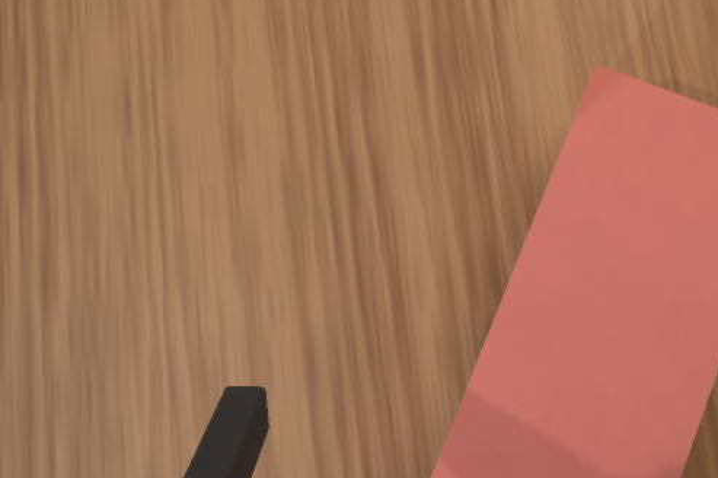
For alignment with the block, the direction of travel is right.
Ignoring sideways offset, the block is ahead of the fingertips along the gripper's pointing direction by 1.3 in.
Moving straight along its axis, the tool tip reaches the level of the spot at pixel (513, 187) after 3.5 in.
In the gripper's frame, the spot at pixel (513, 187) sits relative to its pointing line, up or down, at 0.4 in up.
